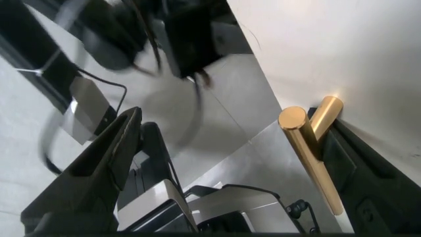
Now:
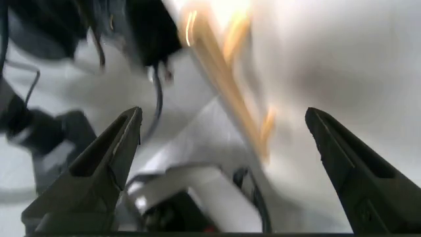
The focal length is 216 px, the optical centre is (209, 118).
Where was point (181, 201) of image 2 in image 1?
[233, 221]
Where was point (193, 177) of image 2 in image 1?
[247, 198]
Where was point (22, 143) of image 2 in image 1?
hidden
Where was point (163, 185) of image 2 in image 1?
[218, 201]
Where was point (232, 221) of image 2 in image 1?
out of view
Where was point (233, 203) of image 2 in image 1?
out of view
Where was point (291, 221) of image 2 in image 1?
out of view
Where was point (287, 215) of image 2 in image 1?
out of view
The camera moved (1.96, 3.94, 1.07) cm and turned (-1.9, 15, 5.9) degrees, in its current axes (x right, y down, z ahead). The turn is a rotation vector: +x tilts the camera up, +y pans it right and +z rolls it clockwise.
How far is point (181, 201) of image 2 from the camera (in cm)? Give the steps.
Match in image 1: (233, 221)
Lens distortion: small
Without the rotation = (233, 221) rotated by (1.9, -15, -5.9) degrees = (186, 212)
Shift in y = 212 - 201 = 11 px
Pixels from centre = 212 - 118 = 94 px
Depth = (focal length · move down - pixels from centre · move ahead) / shift = (216 · 3.94 - 94 · 1.07) / 11 = (851.04 - 100.58) / 11 = 750.46 / 11 = 68.2 cm
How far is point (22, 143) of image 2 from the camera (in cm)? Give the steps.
Match in image 1: hidden, so can't triangulate
Depth ≈ 49.7 cm
